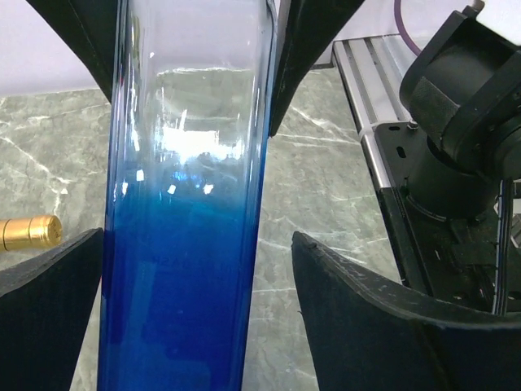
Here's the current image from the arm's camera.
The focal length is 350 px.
**Question:** In the horizontal range covered by the bottle near (x=194, y=69) and the gold cap near (x=17, y=234), is the bottle near (x=194, y=69) at the left or right end?
**Answer:** right

**Question:** Would the lens need a shorter focus distance for the bottle near (x=194, y=69) than for the gold cap near (x=17, y=234)?
**Answer:** yes

**Question:** Measuring horizontal pixel position from the image's left edge, is the gold cap near (x=17, y=234) farther from that edge than the bottle near (x=194, y=69)?
**Answer:** no

